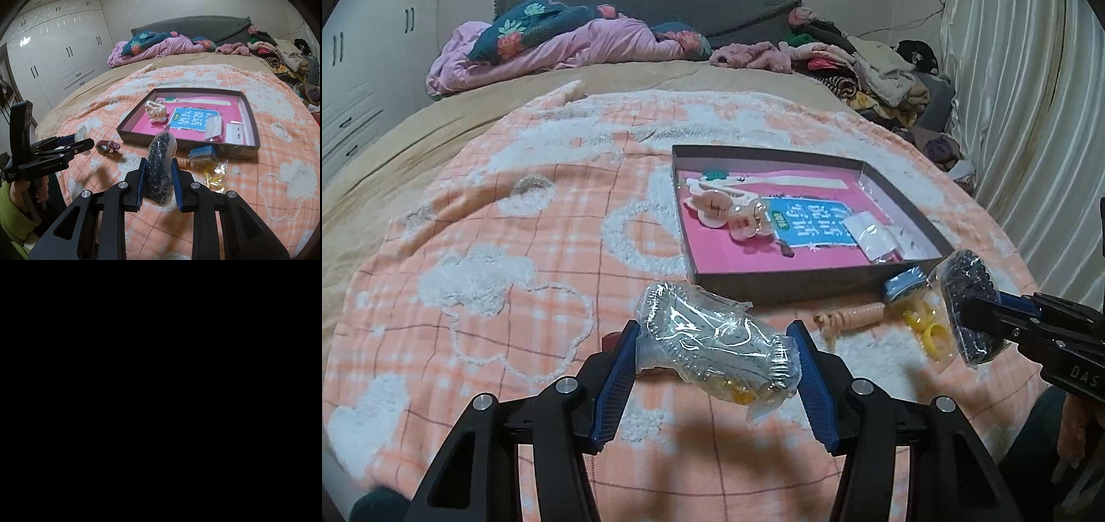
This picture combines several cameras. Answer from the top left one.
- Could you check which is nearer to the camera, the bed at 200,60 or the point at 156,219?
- the point at 156,219
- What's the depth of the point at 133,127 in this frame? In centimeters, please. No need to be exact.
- 33 cm
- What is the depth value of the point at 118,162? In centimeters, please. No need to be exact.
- 26 cm
